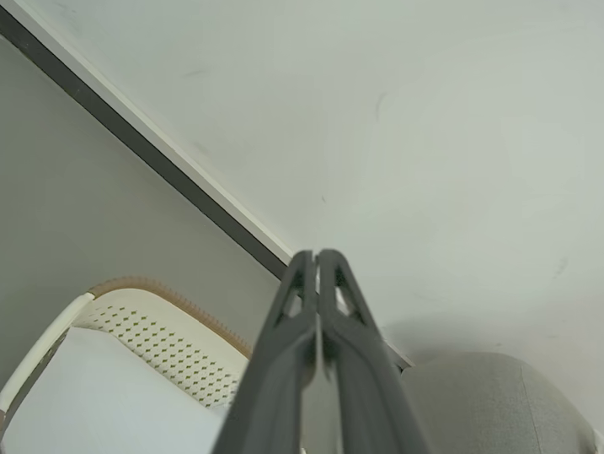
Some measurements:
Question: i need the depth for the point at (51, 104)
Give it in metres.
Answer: 0.629 metres.

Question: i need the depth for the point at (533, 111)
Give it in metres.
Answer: 0.552 metres.

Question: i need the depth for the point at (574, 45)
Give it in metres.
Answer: 0.497 metres.

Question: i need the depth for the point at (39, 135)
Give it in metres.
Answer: 0.589 metres.

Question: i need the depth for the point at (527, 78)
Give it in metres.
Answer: 0.530 metres.

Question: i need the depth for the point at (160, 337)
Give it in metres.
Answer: 0.479 metres.

